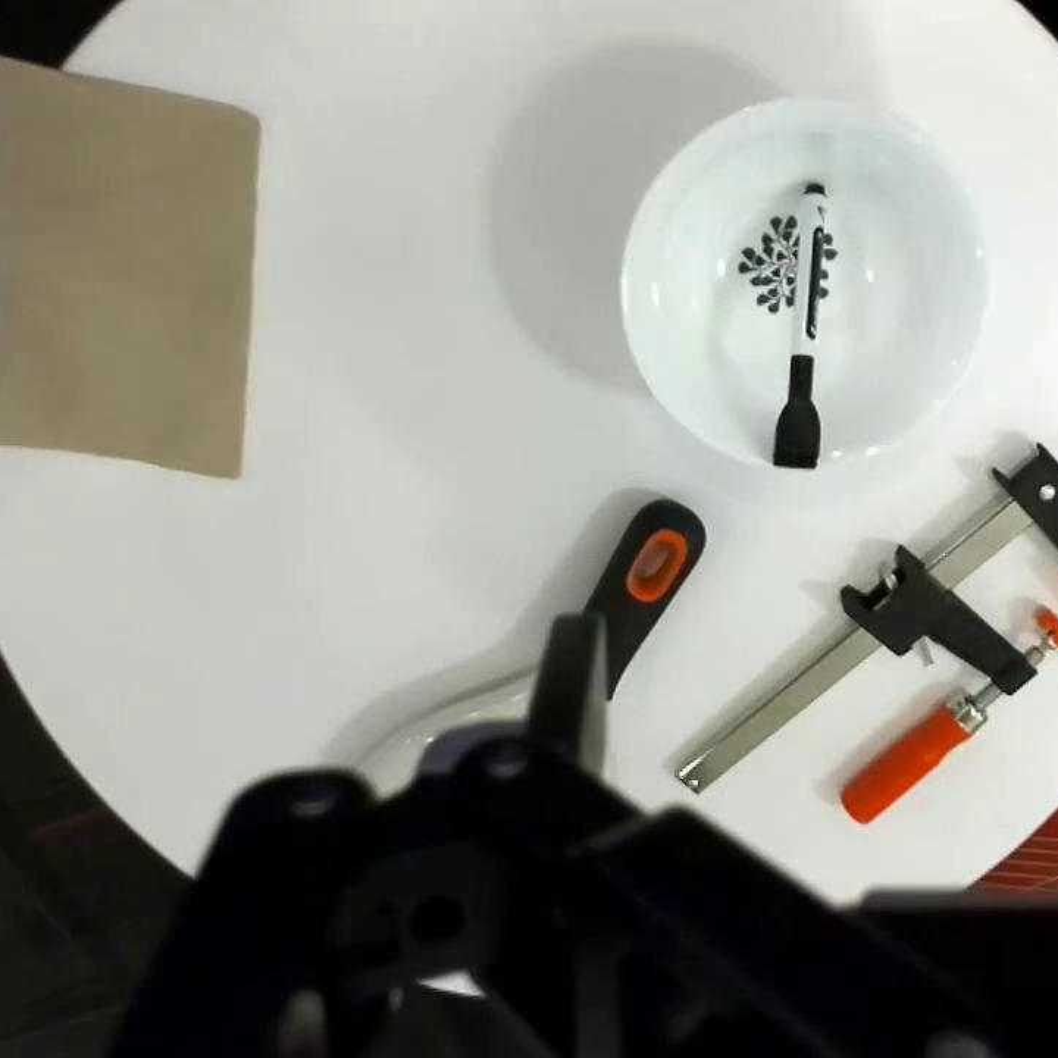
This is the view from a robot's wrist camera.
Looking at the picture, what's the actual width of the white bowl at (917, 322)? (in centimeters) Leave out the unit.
15
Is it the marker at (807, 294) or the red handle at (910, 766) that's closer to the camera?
marker
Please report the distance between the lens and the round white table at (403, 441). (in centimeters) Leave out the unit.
50
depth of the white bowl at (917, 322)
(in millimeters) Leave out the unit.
482
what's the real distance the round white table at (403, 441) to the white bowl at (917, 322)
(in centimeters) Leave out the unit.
24
